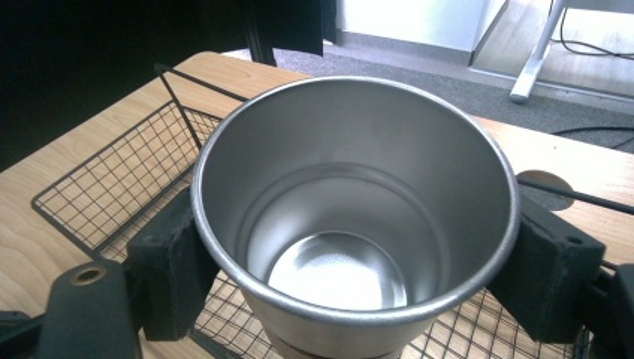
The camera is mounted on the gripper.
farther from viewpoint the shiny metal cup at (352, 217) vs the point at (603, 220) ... the point at (603, 220)
